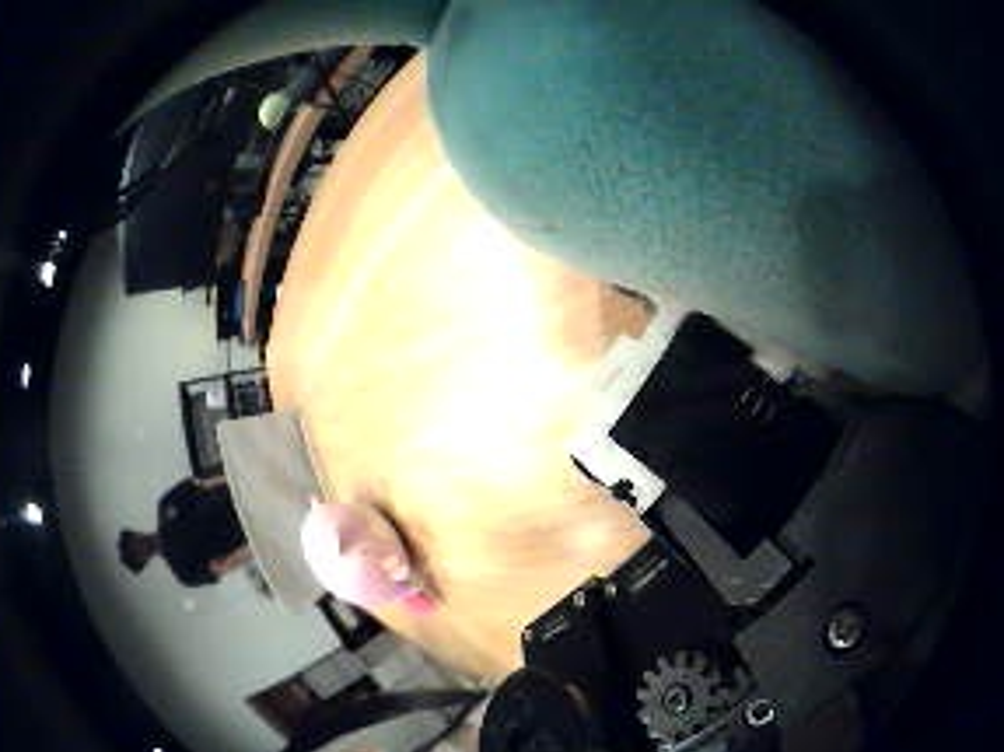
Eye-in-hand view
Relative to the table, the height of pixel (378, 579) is 53 mm.
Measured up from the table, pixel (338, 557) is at 74 mm.
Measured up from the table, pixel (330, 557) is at 80 mm.
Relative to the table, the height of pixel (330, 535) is 73 mm.
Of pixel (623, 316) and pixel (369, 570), pixel (623, 316) is lower.
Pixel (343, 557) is 71 mm above the table.
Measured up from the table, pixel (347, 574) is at 74 mm.
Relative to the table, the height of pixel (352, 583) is 74 mm.
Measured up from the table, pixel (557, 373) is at 0 mm.
